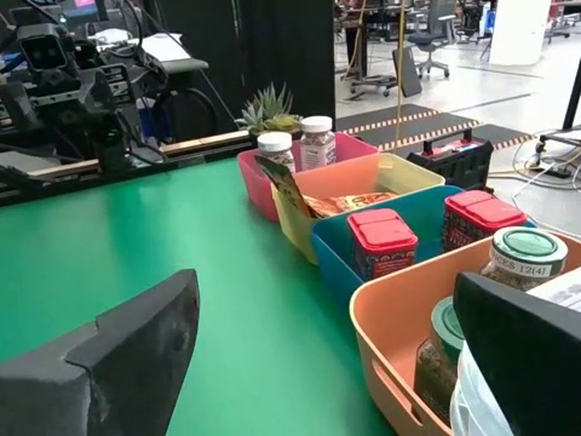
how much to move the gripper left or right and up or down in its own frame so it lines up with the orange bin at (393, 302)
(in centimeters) right by 6 cm, then down by 10 cm
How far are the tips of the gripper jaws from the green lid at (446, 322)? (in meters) approximately 0.13 m
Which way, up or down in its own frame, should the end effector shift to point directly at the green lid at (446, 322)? down
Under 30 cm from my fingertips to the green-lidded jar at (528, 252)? yes
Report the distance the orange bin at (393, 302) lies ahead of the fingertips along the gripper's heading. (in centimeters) approximately 16 cm
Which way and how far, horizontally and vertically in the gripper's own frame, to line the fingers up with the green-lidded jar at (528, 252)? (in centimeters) right by 14 cm, then down by 5 cm
